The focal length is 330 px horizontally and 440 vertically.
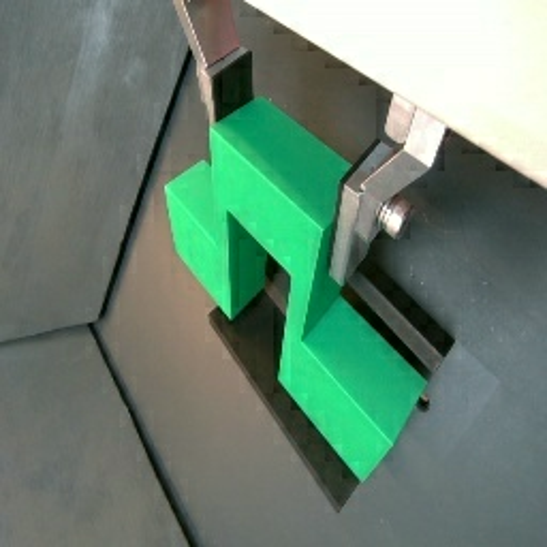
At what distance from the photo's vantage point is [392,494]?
0.195 metres

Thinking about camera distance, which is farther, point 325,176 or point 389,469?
point 389,469

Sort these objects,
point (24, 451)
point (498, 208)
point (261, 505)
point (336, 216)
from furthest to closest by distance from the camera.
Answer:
point (24, 451) > point (261, 505) > point (498, 208) > point (336, 216)

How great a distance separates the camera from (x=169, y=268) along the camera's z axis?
0.308m

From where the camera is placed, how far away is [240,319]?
22.6cm

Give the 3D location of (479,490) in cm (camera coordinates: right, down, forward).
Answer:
(10.9, 8.4, 17.0)

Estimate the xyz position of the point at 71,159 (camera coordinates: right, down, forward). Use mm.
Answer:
(-184, -80, 310)

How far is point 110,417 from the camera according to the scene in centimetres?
33.0

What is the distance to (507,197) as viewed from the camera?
0.165 m

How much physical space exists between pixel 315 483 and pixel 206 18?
211 mm

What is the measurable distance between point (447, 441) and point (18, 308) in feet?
1.333

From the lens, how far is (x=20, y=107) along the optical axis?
0.967ft

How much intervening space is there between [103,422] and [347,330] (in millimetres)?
275

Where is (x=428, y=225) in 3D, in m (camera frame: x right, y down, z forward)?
(0.090, -0.020, 0.185)

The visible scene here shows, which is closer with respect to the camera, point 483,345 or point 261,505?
point 483,345

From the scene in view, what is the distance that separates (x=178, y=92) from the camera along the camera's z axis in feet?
0.993

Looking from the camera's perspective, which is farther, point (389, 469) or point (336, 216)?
point (389, 469)

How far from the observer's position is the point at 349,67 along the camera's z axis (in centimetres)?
21.3

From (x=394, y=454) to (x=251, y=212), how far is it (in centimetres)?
13.8

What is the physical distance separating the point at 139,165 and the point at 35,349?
203 millimetres

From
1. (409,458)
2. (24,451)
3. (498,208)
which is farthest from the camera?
(24,451)

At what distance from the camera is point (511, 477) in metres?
0.163

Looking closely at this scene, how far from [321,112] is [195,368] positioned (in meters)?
0.185
